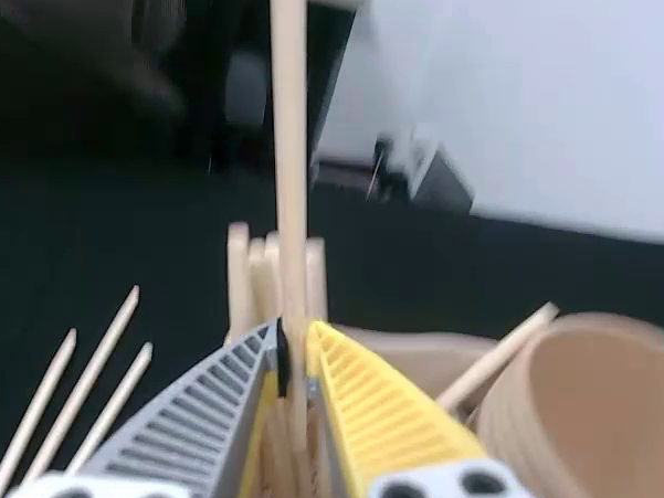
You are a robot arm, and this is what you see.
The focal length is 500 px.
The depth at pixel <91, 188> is 15.4 inches.
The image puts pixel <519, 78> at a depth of 41.1 inches.
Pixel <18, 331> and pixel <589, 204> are 36.1 inches apart.
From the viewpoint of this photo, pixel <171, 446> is 3.2 inches away.
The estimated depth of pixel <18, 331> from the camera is 11.3 inches.
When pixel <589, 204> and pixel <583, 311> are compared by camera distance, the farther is pixel <589, 204>.
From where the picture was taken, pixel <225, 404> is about 3.7 inches away.
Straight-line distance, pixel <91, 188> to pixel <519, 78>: 36.3 inches.
